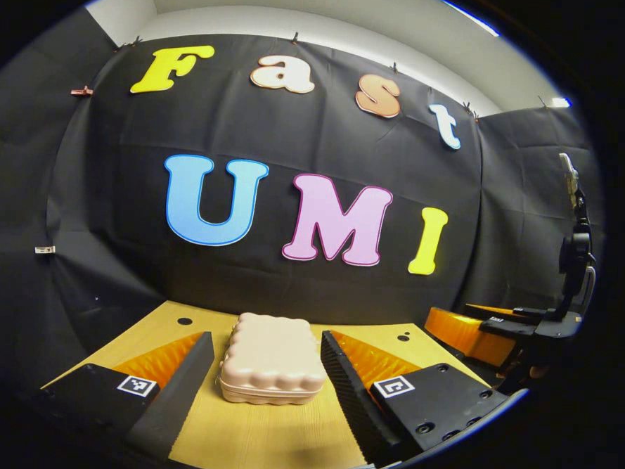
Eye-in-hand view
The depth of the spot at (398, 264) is 869 mm.
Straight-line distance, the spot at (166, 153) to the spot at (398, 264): 989 mm.
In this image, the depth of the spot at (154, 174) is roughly 623 mm.
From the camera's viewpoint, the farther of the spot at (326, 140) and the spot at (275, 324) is the spot at (326, 140).
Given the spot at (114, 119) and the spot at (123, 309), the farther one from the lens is the spot at (123, 309).
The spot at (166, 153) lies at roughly 621 mm from the camera.
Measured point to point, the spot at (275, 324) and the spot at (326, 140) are 702 mm apart.
